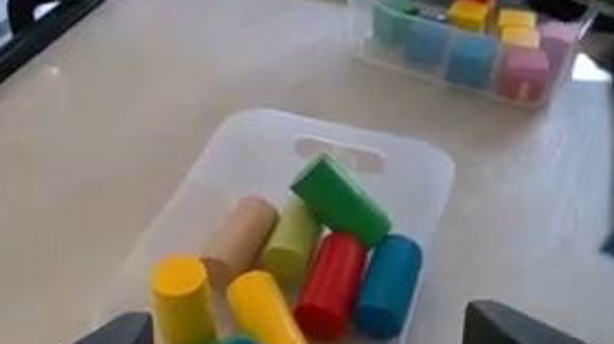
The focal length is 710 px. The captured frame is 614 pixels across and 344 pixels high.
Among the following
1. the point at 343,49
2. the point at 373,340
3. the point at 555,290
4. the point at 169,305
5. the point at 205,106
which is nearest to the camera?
the point at 169,305

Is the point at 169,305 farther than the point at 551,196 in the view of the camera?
No

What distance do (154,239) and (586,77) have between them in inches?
16.58

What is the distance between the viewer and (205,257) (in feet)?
1.359

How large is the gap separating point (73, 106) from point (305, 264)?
0.922ft

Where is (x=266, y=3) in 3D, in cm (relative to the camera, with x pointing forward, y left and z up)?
(73.8, 4.4, 17.2)

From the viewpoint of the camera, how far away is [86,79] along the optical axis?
0.619m

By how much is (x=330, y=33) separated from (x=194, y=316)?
1.315ft

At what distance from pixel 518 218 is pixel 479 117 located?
0.119 metres

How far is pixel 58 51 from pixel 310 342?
1.332ft

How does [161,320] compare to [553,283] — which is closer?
[161,320]

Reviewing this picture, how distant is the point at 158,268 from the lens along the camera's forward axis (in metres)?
0.362

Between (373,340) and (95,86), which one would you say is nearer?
(373,340)

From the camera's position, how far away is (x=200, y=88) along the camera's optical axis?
24.09 inches

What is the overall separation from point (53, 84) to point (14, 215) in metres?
0.172

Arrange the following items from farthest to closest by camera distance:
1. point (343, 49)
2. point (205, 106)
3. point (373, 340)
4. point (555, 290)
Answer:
point (343, 49) → point (205, 106) → point (555, 290) → point (373, 340)

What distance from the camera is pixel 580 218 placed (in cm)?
50.2

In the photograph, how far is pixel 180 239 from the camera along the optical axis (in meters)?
0.429

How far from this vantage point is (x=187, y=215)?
420 millimetres

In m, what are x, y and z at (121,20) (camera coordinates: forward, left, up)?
(0.703, 0.186, 0.151)

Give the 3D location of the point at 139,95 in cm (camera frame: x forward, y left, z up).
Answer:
(60.3, 14.5, 6.6)

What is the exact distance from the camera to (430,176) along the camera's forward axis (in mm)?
429

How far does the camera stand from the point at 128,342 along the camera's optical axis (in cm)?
8.6
